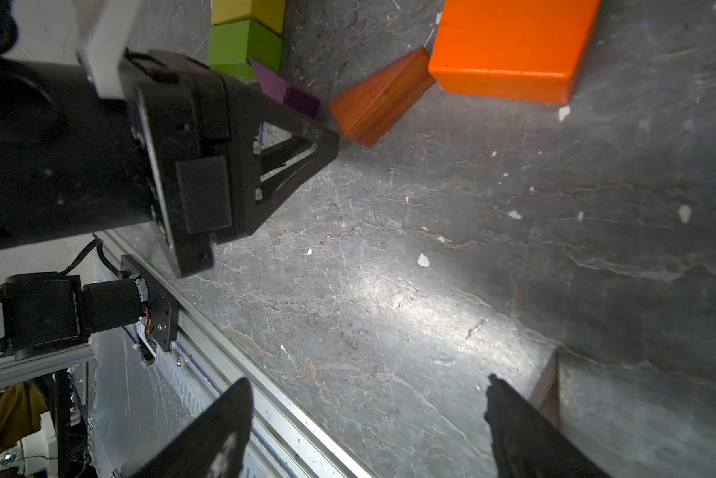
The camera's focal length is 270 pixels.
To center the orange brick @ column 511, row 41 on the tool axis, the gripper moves 2.2 inches to the right and 4.1 inches up.
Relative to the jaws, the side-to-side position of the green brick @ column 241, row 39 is 4.1 inches to the left.
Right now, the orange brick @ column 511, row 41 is 5.4 inches from the gripper tips.
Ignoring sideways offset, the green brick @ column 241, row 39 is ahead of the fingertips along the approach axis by 7.3 inches.
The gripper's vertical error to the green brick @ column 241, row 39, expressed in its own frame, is 4.7 inches up.
